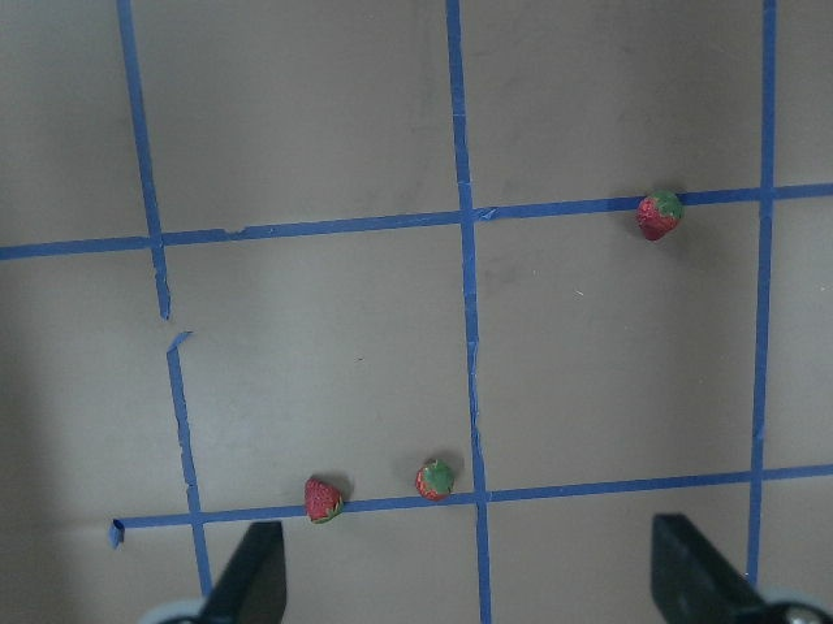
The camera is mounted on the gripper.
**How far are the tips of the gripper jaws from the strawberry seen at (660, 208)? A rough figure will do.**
It measures 36 centimetres.

